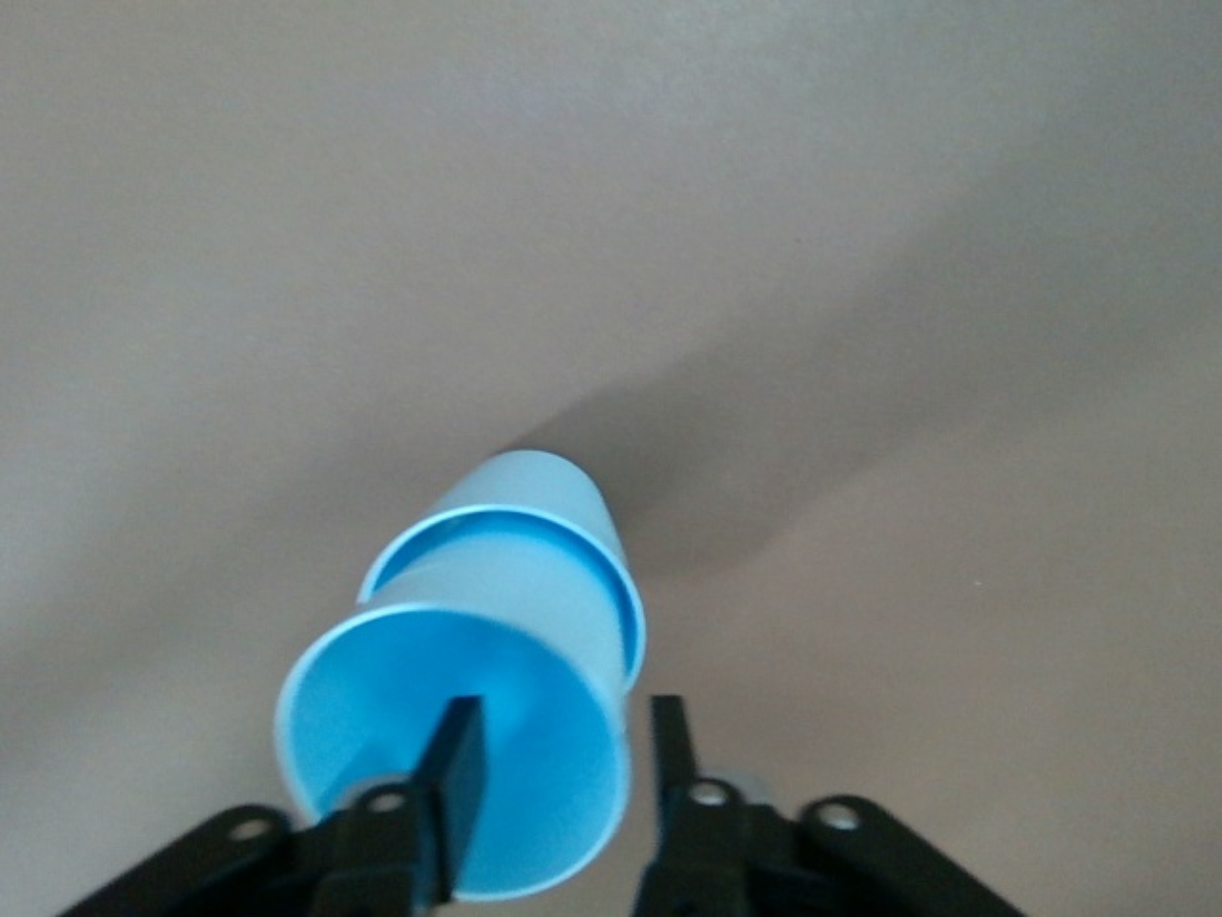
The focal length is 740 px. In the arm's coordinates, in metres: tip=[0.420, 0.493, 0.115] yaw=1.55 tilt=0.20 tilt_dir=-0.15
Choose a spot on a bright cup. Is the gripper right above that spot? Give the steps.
Bright cup: at (503, 600)
Going straight down, the gripper lands at: (571, 694)
Offset right in the picture ≈ -0.011 m
Offset up in the picture ≈ 0.038 m
Picture right, in the arm's axes = (cos(yaw), sin(yaw)) = (cos(1.55), sin(1.55)) = (0.021, 1.000)
Picture up, in the arm's axes = (-sin(yaw), cos(yaw)) = (-1.000, 0.021)
Move = offset right × picture right + offset up × picture up = -0.011 × (0.021, 1.000) + 0.038 × (-1.000, 0.021) = (-0.038, -0.010) m
Goal = tip + move = (0.420, 0.493) + (-0.038, -0.010) = (0.382, 0.483) m
Distance to move = √((-0.038)² + (-0.010)²) = 0.039 m
Lined up (within 0.02 m)? 0.039 ≥ 0.02, so no
